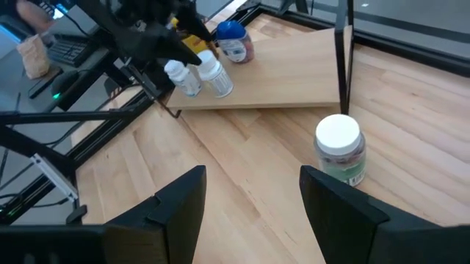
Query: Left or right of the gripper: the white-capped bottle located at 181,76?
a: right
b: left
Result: b
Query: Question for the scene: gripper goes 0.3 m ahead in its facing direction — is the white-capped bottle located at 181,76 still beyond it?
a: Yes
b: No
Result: a
